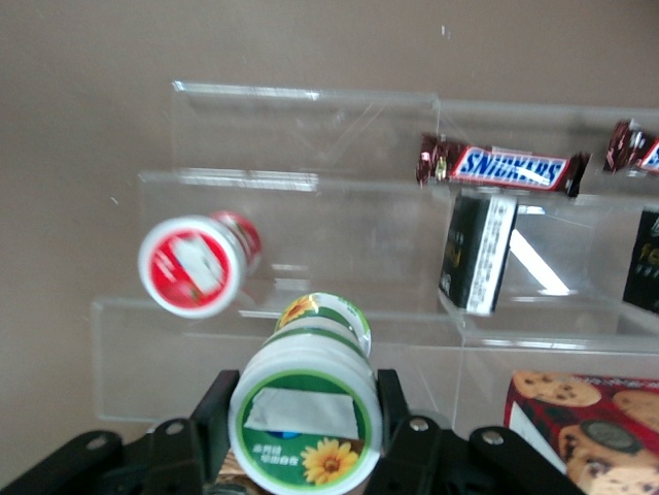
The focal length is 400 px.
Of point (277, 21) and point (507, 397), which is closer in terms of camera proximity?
point (507, 397)

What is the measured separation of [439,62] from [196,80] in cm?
22.6

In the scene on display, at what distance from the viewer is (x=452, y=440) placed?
10.4 centimetres

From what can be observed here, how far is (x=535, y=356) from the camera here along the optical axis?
0.28 m

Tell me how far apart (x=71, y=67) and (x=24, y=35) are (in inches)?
1.87

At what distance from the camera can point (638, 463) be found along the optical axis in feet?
0.56

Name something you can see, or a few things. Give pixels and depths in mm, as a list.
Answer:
- green gum (304, 413): 130 mm

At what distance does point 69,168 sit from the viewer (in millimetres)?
375

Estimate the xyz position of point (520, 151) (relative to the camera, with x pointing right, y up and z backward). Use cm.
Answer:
(17.8, 9.3, -37.7)

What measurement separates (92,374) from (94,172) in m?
0.21

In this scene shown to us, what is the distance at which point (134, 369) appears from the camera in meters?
0.39

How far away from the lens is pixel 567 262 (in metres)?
0.39

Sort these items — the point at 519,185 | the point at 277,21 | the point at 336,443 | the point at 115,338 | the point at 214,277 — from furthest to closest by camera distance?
1. the point at 115,338
2. the point at 277,21
3. the point at 519,185
4. the point at 214,277
5. the point at 336,443

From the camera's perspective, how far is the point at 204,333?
15.42 inches

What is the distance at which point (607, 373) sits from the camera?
27.3 centimetres

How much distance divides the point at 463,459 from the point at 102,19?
440 mm

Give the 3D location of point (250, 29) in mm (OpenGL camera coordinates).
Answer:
(-76, 200, -360)

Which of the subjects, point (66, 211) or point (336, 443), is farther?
point (66, 211)
